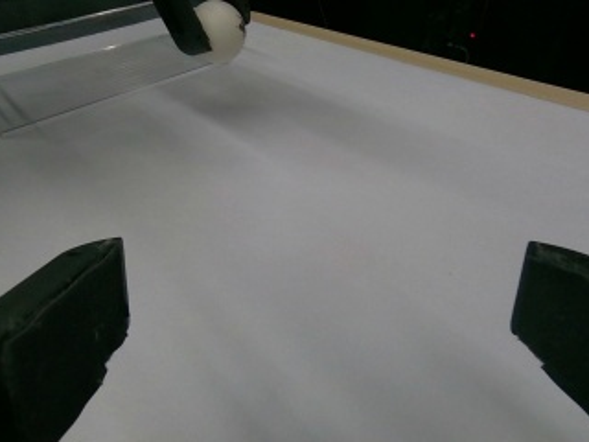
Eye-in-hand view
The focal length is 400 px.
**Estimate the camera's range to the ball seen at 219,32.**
Its depth is about 26 cm.

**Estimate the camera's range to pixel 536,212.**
Its depth is about 25 cm.

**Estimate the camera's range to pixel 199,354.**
Its depth is about 18 cm.

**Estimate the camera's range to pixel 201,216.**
Its depth is about 25 cm.

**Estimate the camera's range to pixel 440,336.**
Its depth is about 18 cm.

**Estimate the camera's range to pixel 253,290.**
Its depth is about 21 cm.

